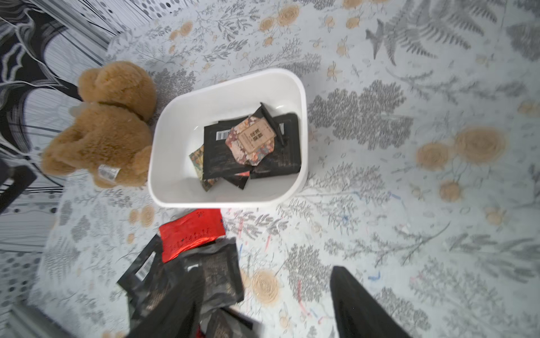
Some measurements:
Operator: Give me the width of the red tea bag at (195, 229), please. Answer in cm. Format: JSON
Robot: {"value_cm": 4.9}
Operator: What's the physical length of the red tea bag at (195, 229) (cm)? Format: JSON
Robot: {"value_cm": 10.0}
